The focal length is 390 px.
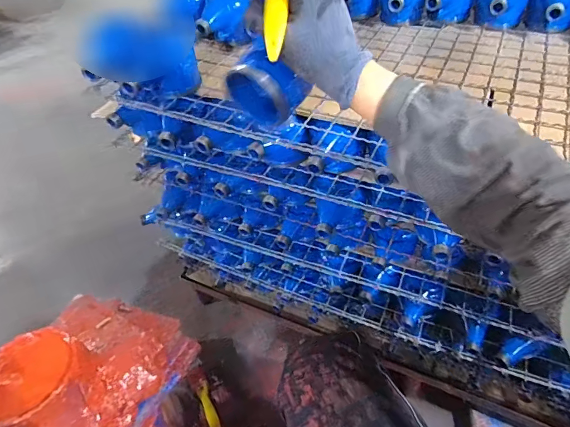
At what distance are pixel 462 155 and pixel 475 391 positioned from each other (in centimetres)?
64.6

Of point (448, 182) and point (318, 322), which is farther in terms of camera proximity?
point (318, 322)

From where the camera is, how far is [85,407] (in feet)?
2.14

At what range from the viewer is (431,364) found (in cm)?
79.5

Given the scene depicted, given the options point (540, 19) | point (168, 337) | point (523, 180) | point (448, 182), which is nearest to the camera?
point (523, 180)

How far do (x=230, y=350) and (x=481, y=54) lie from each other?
0.90m

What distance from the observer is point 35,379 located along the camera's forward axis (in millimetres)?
658

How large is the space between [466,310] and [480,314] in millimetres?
23

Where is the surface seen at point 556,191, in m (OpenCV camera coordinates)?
(0.220, -0.018, 0.290)

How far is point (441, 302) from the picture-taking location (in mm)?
620

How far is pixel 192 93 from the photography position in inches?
24.07

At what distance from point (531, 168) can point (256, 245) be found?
0.54m

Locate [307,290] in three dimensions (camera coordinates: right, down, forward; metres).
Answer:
(0.051, 0.159, 0.811)

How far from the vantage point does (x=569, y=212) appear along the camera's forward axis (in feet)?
0.92

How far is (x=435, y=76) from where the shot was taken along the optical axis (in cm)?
55.5

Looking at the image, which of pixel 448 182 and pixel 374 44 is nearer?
pixel 448 182

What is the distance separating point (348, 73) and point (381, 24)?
451 millimetres

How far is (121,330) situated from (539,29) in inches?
35.49

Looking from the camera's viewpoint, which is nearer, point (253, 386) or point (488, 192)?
point (488, 192)

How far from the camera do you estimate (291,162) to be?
602mm

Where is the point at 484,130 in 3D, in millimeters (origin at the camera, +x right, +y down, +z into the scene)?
(171, -72, 310)

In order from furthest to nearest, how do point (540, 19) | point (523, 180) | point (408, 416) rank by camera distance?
point (540, 19)
point (408, 416)
point (523, 180)

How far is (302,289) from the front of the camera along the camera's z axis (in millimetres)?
822
